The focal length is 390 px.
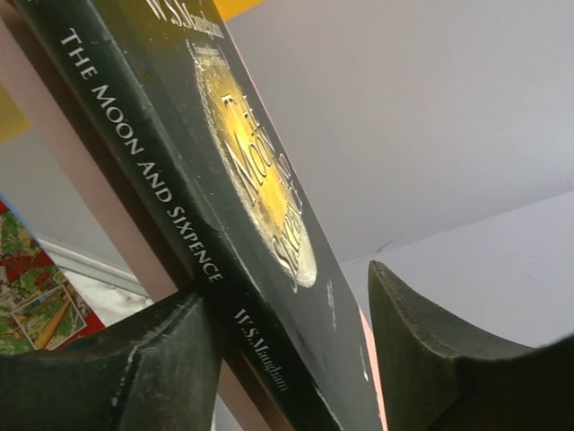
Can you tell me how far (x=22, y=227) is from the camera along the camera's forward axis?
293 millimetres

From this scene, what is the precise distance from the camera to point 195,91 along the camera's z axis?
13.9 centimetres

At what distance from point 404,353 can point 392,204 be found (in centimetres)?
58.2

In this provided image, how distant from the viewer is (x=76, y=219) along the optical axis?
1.848 ft

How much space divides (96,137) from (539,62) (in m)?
0.52

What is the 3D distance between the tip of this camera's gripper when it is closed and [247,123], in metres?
0.08

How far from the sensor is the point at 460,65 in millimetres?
449

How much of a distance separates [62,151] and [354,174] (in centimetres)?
49.7

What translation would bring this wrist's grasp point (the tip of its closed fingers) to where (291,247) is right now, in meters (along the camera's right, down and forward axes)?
(-0.003, -0.007, 0.021)

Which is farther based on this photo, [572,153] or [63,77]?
[572,153]

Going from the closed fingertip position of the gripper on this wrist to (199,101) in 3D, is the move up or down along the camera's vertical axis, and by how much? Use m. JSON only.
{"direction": "up", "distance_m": 0.060}

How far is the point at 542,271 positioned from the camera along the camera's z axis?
616 mm

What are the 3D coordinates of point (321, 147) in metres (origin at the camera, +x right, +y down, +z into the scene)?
(0.049, -0.093, 0.533)

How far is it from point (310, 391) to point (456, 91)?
1.515 feet

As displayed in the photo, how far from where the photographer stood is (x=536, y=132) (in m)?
0.54

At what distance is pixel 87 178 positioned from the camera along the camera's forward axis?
0.12 m

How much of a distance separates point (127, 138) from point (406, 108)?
0.45 metres

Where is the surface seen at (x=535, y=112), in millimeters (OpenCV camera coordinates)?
(346, -143, 510)

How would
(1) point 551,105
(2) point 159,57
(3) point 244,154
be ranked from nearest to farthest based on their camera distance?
(2) point 159,57
(3) point 244,154
(1) point 551,105

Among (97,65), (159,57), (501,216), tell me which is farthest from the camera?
(501,216)

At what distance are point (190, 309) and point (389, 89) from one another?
44.1 centimetres

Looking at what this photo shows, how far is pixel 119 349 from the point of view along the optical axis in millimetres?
70

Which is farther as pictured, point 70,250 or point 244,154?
point 70,250

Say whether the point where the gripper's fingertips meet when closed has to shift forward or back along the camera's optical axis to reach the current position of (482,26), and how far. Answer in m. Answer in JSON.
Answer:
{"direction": "forward", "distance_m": 0.267}

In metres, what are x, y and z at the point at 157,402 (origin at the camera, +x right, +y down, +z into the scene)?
(-0.026, 0.037, 0.078)

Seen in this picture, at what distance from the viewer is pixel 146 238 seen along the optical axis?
122 mm

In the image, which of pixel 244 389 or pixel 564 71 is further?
pixel 564 71
